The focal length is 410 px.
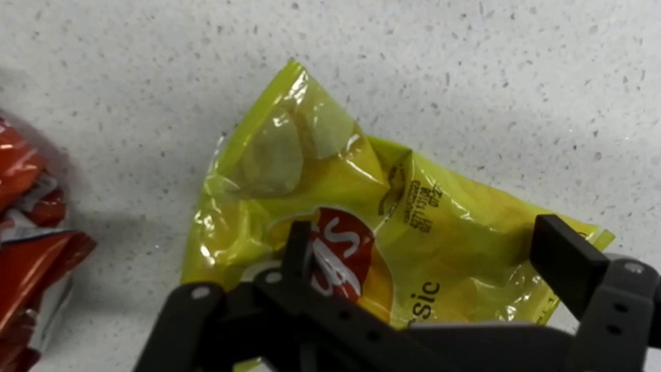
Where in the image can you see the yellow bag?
(460, 243)

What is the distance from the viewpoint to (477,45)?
158 mm

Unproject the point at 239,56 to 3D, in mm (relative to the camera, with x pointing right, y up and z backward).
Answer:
(-35, 50, -162)

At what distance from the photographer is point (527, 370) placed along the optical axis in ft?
0.258

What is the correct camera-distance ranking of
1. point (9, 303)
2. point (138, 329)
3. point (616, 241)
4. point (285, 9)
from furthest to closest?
point (138, 329), point (616, 241), point (285, 9), point (9, 303)

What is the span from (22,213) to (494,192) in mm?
183

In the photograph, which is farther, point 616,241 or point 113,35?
point 616,241

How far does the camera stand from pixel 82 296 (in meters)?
0.201

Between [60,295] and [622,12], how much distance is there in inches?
9.59

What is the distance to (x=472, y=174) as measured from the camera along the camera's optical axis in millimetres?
175

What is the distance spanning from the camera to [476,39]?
0.157m

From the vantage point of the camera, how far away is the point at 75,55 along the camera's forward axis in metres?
0.164

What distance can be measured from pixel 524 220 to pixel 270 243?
0.312ft

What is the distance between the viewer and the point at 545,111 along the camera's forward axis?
16.6cm

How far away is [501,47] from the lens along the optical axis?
0.158 meters

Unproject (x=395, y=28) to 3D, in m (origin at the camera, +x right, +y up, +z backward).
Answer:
(0.025, 0.060, -0.157)

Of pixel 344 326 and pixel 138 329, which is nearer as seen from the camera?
pixel 344 326

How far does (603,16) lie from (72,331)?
27.3 centimetres
